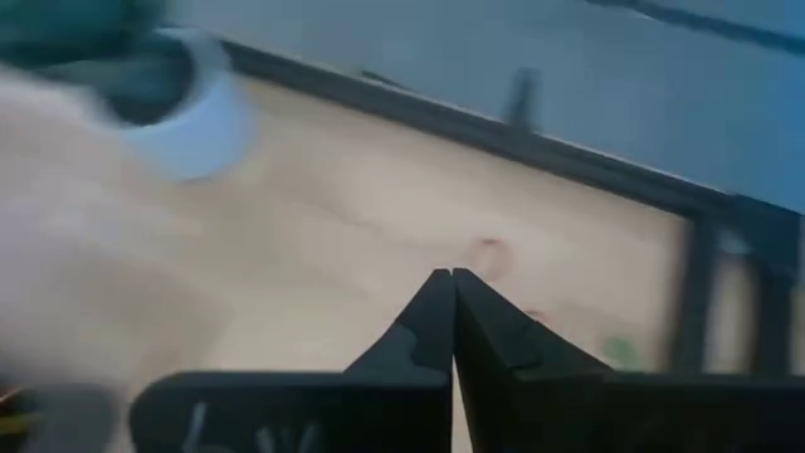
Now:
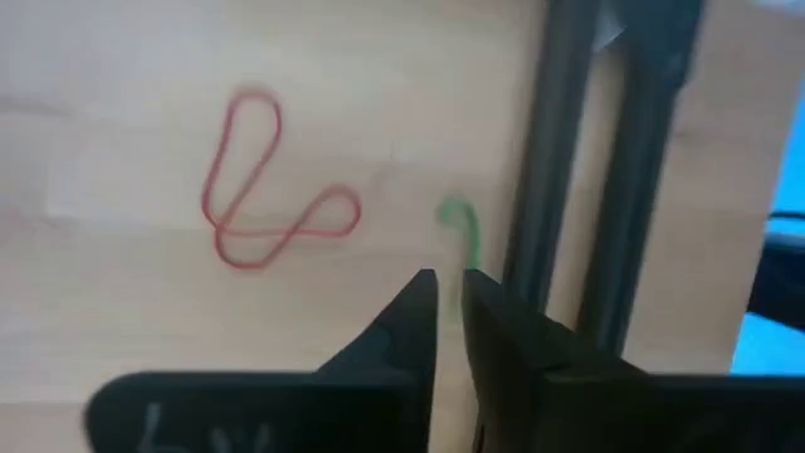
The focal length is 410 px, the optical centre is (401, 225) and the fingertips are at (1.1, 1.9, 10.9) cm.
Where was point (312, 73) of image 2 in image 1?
[529, 237]
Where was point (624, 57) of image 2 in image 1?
[755, 266]
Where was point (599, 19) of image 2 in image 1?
[720, 232]
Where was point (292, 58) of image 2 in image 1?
[518, 226]
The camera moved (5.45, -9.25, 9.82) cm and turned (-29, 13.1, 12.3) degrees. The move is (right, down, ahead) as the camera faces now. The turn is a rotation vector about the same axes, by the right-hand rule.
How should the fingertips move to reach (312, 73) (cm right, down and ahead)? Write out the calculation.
Match in image 1: (529, 237)
Lens distortion: small
With the camera's turn undone = (529, 237) rotated by (29, -13.1, -12.3) degrees = (416, -3)
Disparity in x = 416 - 312 = 104 px
Pixels from centre = 416 - 401 = 15 px
Depth = (focal length * move right - pixels from centre * move ahead) / disparity = (410 * 5.45 - 15 * 9.82) / 104 = (2234.5 - 147.3) / 104 = 2087.2 / 104 = 20.1 cm
Right of the camera = (x - centre x) * depth / focal length = (312 - 401) * 20.1 / 410 = -4.4 cm
Down from the camera = (y - centre y) * depth / focal length = (73 - 225) * 20.1 / 410 = -7.5 cm
From the fingertips = (right, down, depth) - fingertips = (-4.4, -7.5, 20.1) - (1.1, 1.9, 10.9) = (-5.5, -9.4, 9.2) cm
Would closing now pinch that exact spot? no
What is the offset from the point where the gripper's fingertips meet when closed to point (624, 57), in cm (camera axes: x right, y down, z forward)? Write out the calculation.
Match in image 1: (755, 266)
Lens distortion: small
With the camera's turn undone = (755, 266) rotated by (29, -13.1, -12.3) degrees = (625, -8)
Disparity in y = -8 - 57 = -65 px
Pixels from centre = -8 - 225 = -233 px
Depth = (focal length * move down - pixels from centre * move ahead) / disparity = (410 * (-9.25) - (-233) * 9.82) / (-65) = (-3792.5 - (-2288.06)) / (-65) = -1504.44 / (-65) = 23.1 cm
Right of the camera: about 12.7 cm
Down from the camera: about -9.6 cm
From the fingertips = (right, down, depth) - fingertips = (12.7, -9.6, 23.1) - (1.1, 1.9, 10.9) = (11.6, -11.5, 12.2) cm
Would closing now pinch that exact spot? no
